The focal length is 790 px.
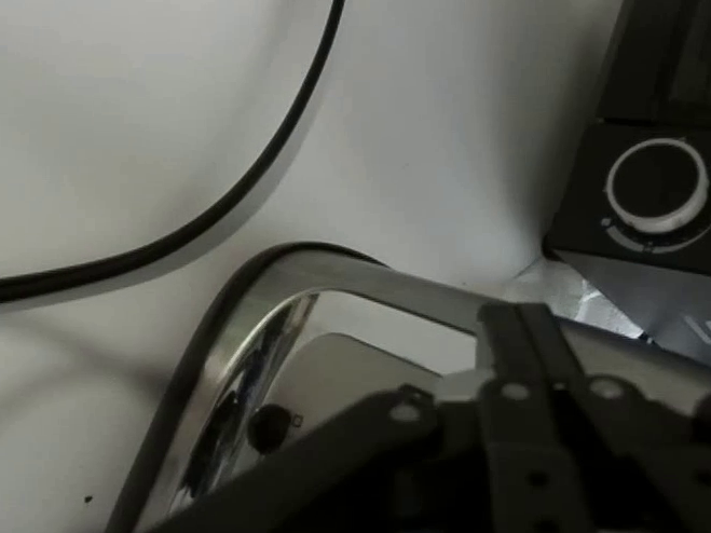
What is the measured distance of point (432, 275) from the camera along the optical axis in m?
0.349

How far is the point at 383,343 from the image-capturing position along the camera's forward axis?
0.693 feet

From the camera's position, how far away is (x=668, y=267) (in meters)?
0.344

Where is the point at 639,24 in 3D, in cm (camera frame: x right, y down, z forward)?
(14.4, -12.3, 39.7)

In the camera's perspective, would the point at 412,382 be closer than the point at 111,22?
Yes

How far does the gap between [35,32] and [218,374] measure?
0.105 metres

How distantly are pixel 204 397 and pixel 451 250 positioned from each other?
0.165 m

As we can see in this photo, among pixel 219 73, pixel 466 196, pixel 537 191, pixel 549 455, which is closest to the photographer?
pixel 549 455

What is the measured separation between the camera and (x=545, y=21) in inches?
15.26

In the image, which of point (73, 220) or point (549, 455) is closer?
point (549, 455)

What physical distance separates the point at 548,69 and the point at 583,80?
3.6cm

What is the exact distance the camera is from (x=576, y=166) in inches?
15.10

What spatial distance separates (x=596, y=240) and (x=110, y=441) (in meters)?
0.231

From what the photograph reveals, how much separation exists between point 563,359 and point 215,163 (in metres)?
0.155

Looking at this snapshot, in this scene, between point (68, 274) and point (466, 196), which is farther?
point (466, 196)

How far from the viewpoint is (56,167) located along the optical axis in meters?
0.223

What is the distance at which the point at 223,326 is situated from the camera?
24.3 cm

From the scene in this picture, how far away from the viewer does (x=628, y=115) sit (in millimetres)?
379

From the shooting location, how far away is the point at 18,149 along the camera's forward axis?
0.215 m

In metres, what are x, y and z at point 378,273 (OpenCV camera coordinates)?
(0.007, 0.002, 0.235)

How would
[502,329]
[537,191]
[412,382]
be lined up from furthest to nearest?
1. [537,191]
2. [412,382]
3. [502,329]

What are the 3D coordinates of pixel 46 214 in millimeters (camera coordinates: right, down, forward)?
(-86, -15, 223)
